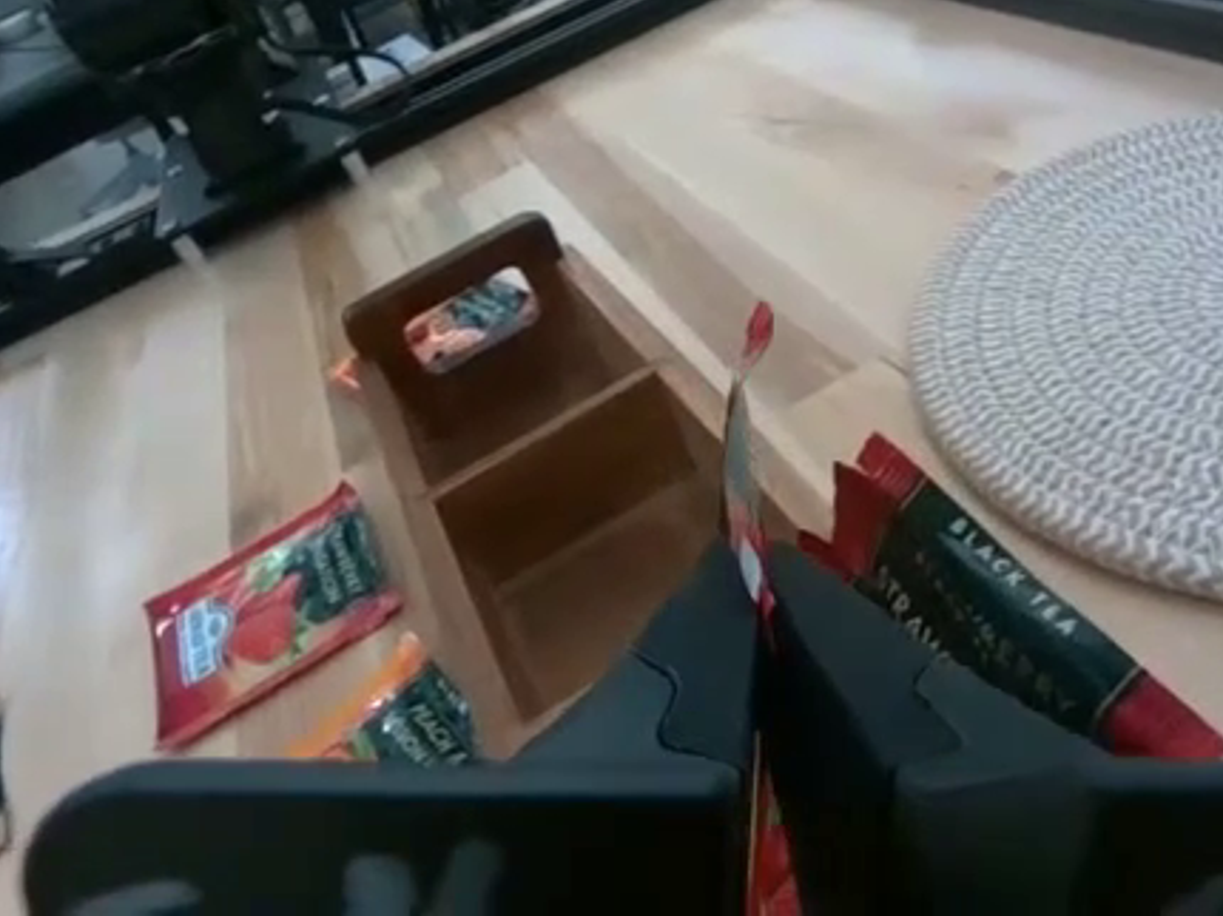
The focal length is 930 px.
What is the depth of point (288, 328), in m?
0.432
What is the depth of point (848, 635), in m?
0.079
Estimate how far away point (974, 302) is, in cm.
27.7
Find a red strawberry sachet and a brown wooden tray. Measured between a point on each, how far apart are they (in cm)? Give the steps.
Red strawberry sachet: pixel (297, 598), depth ≈ 27.9 cm
Brown wooden tray: pixel (556, 442), depth ≈ 23.0 cm
Gap in the image plane ≈ 9.7 cm
Depth gap = 27.9 - 23.0 = 4.9 cm
Total distance = sqrt(gap in the image plane^2 + depth gap^2) = sqrt(9.7^2 + 4.9^2) = 10.9 cm
